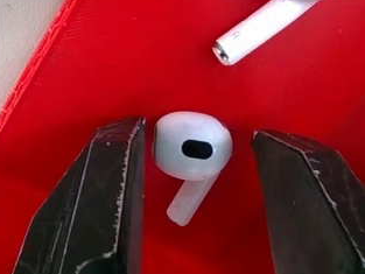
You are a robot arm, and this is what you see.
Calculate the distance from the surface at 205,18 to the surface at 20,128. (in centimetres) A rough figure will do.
5 centimetres
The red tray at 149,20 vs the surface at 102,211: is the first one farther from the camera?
Yes
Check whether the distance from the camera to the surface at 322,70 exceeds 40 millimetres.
Yes
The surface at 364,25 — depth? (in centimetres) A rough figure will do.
10 centimetres
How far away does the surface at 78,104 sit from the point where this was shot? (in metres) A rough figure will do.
0.10 metres
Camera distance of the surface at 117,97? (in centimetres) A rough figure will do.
10 centimetres
